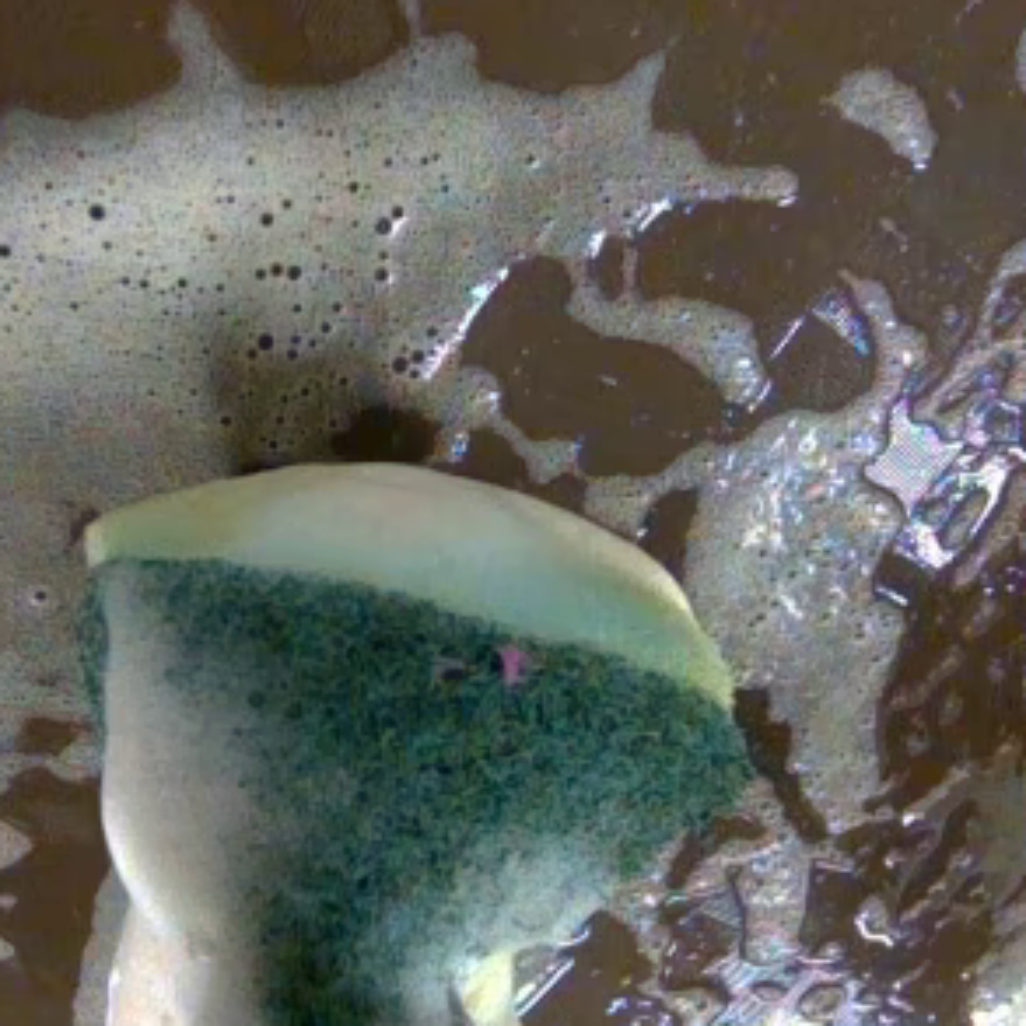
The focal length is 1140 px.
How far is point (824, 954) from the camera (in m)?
0.151
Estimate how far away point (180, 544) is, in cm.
8.6
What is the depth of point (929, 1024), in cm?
16.2
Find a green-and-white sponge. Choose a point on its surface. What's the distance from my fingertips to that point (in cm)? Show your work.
Where the fingertips would meet: pixel (340, 1014), depth ~ 9.5 cm
Green-and-white sponge: pixel (407, 667), depth ~ 8.0 cm
Ahead = object depth - fingertip depth = 8.0 - 9.5 = -1.5 cm
Right of the fingertips ~ 0.5 cm
Down from the fingertips ~ -3.0 cm
Total distance = sqrt(ahead**2 + right**2 + down**2) = sqrt((-1.5)**2 + 0.5**2 + (-3.0)**2) = 3.4 cm
